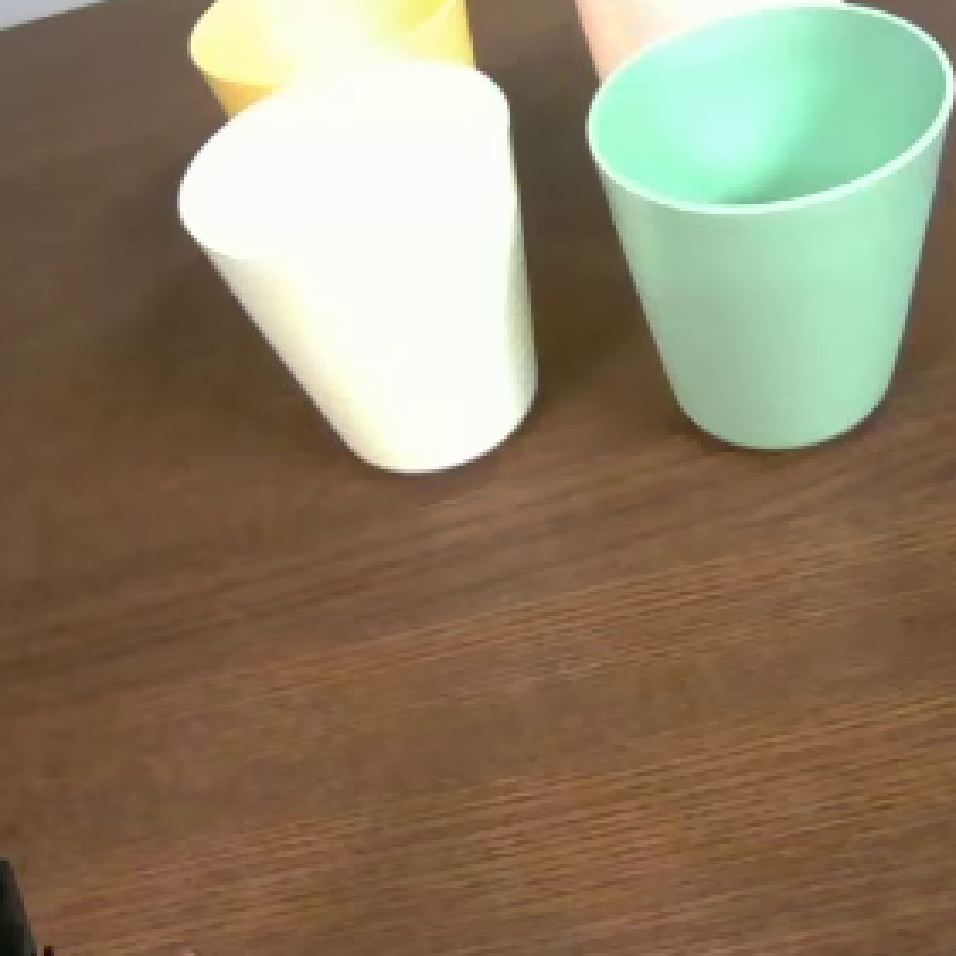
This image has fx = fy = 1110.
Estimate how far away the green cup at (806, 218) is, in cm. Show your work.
Real size ~ 9.9 cm
Edges: (739, 14), (871, 411)
Apparent size = sqrt((871 - 739)**2 + (411 - 14)**2) = 418 px
Depth = focal length * real size / apparent size = 1110 * 9.9 / 418 = 26.3 cm
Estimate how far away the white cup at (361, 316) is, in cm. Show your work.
Real size ~ 9.6 cm
Edges: (335, 77), (377, 463)
Apparent size = sqrt((377 - 335)**2 + (463 - 77)**2) = 388 px
Depth = focal length * real size / apparent size = 1110 * 9.6 / 388 = 27.5 cm
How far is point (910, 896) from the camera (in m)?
0.209
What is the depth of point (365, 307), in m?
0.245
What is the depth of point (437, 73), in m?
0.265
